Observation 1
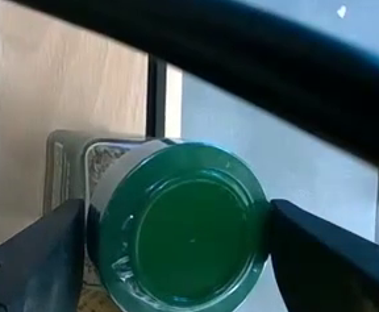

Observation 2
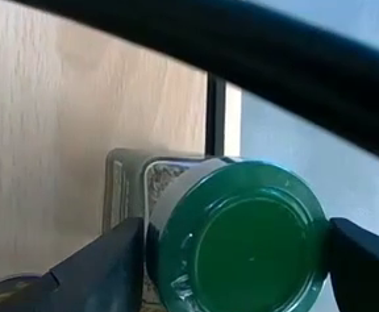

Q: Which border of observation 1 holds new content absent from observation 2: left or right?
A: Right
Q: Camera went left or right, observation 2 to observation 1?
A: Right
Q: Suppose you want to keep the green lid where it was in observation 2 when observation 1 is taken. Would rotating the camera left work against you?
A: No
